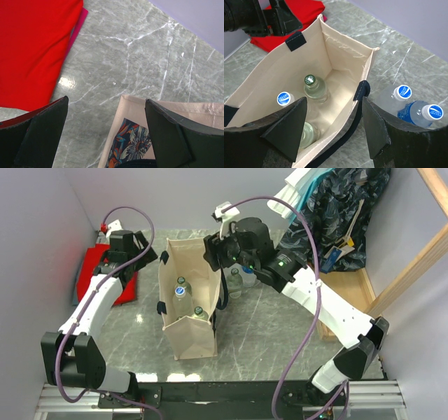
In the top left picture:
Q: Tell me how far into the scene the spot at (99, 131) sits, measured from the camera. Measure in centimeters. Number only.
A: 34.2
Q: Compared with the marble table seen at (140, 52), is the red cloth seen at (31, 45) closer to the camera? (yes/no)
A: Yes
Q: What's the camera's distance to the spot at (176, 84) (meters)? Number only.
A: 0.425
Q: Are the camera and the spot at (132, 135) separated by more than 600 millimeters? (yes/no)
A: No
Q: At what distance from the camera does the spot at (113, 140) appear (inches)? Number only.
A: 12.9
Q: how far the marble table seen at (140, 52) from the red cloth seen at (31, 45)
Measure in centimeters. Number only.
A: 26.8
